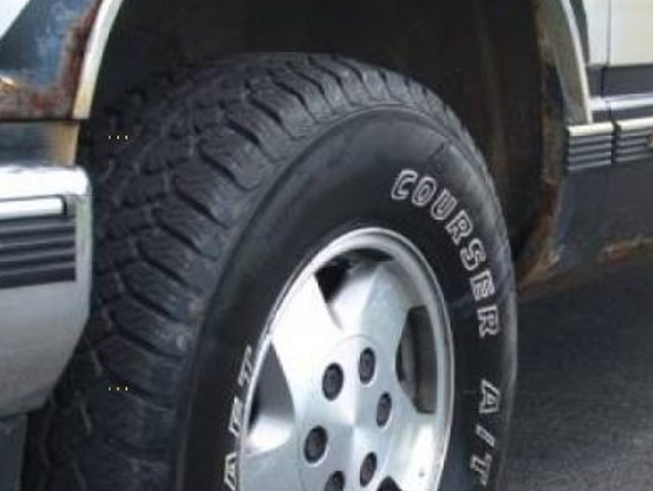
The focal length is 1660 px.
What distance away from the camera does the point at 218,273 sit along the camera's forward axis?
2048 millimetres

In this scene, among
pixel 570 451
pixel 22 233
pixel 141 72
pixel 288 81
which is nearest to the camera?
pixel 22 233

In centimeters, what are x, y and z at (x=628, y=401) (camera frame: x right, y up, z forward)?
(80, -41, 436)

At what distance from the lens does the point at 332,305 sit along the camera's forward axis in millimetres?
2385

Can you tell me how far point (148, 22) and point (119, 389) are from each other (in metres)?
0.76

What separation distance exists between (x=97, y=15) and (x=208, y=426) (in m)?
0.52

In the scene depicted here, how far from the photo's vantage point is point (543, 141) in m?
2.84

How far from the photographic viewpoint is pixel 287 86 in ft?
7.31

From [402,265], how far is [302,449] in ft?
1.09

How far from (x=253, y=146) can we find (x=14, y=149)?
1.14ft

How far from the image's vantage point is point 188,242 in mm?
2040

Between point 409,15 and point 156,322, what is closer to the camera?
point 156,322

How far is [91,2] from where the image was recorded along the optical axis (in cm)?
192

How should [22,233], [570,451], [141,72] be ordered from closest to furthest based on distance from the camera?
1. [22,233]
2. [141,72]
3. [570,451]

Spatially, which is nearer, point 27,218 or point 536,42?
point 27,218

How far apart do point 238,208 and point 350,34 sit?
853mm

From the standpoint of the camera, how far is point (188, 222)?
6.73ft

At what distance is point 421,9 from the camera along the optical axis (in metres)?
2.89

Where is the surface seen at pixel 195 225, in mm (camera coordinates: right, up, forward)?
(-161, 24, 2050)

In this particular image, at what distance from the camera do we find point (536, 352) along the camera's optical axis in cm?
485

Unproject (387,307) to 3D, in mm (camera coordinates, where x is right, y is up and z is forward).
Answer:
(90, -92, 2453)

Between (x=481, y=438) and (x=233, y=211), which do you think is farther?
(x=481, y=438)

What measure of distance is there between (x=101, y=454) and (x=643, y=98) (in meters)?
1.41
